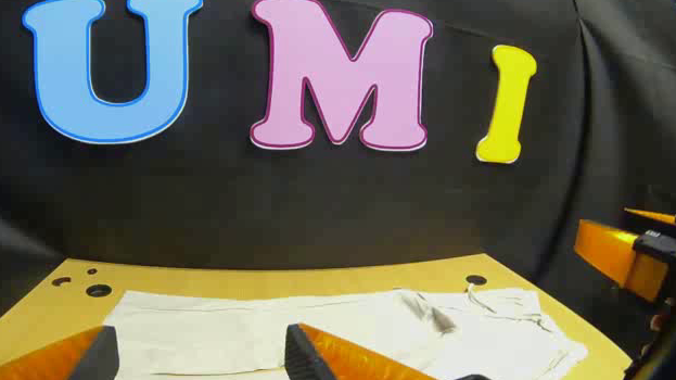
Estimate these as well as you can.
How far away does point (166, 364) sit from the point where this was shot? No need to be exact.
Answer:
About 0.41 m
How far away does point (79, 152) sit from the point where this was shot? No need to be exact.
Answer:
About 0.49 m
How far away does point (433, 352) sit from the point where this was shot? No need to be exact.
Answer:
About 0.51 m
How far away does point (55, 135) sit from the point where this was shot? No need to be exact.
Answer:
About 0.45 m
